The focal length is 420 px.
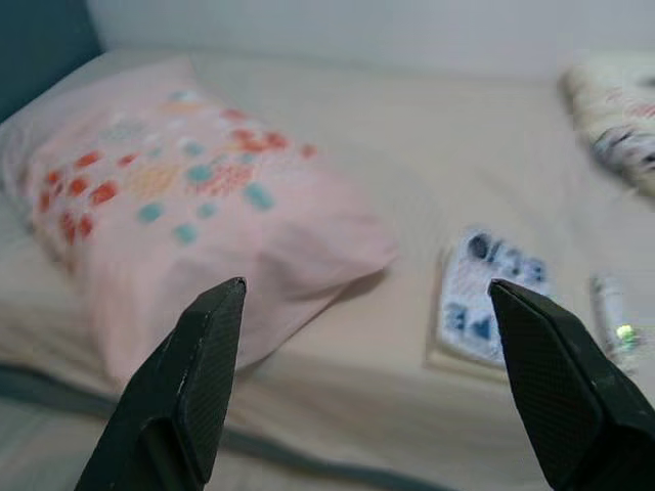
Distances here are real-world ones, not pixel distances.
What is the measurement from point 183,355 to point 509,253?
576 millimetres

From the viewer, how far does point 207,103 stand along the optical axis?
2.042 ft

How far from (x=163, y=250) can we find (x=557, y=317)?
1.316ft

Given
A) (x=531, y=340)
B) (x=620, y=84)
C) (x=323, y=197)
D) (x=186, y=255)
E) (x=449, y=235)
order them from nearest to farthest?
(x=531, y=340) < (x=186, y=255) < (x=323, y=197) < (x=449, y=235) < (x=620, y=84)

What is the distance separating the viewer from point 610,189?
2.413 ft

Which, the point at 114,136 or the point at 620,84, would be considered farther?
the point at 620,84

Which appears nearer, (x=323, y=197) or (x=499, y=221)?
(x=323, y=197)

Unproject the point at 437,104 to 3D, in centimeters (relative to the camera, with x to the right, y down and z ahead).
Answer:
(24.8, -30.7, 93.9)

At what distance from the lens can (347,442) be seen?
59.1 centimetres

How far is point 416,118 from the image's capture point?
35.44 inches

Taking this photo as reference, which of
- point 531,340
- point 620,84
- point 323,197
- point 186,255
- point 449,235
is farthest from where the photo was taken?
point 620,84

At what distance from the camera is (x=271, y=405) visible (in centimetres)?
56.8

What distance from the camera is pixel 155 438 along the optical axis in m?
0.067

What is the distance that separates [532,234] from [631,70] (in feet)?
1.785

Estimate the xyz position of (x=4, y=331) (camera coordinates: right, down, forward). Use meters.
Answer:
(-0.493, 0.140, 0.626)

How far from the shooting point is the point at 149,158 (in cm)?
50.2

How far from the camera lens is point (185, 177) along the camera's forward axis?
47.6cm

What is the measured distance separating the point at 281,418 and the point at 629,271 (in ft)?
1.774

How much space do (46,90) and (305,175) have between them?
0.857 meters

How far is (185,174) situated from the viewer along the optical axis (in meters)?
0.480

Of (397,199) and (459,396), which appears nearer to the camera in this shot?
(459,396)

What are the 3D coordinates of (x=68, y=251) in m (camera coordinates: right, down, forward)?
(-0.331, 0.014, 0.524)

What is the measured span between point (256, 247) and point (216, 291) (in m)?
0.348
